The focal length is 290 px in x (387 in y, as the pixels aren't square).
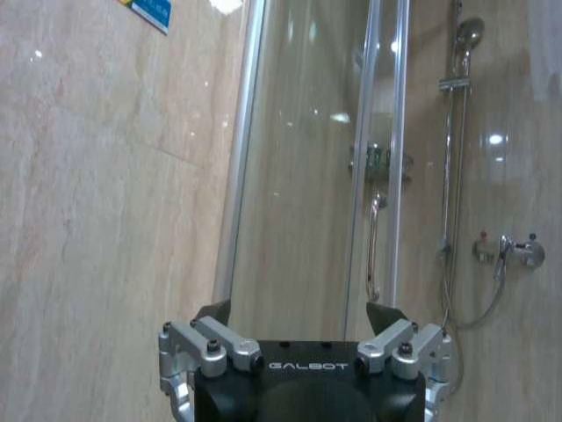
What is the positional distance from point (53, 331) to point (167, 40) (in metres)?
0.524

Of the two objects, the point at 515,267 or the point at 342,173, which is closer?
the point at 342,173

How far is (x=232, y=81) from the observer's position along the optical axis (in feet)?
2.716

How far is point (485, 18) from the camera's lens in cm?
123.5

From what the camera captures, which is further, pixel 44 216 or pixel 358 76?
pixel 358 76

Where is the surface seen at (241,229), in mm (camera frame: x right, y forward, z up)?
(-120, 788, -31)

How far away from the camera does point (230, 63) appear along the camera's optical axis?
82.2cm

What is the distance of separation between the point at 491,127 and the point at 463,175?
0.173 meters

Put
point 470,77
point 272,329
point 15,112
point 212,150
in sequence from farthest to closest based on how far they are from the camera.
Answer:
1. point 470,77
2. point 212,150
3. point 272,329
4. point 15,112

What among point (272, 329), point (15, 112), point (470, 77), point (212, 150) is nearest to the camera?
point (15, 112)

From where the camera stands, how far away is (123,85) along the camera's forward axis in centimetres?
61.3

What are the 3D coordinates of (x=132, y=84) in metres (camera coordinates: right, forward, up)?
(-0.338, 0.627, 0.214)

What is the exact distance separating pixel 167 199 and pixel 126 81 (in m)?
0.211

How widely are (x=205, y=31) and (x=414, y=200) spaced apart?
3.383ft

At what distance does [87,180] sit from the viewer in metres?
0.565

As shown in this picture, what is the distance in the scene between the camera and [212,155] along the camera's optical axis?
777 millimetres

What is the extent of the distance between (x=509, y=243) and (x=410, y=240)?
36.6 cm

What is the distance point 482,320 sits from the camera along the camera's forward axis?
1076 millimetres

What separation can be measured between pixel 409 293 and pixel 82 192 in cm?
122.0

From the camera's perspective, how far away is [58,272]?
532 millimetres

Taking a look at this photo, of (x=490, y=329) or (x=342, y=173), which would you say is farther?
(x=490, y=329)

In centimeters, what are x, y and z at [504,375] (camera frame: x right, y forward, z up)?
(78.2, 101.3, -43.3)

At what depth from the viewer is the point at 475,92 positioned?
1.208 meters
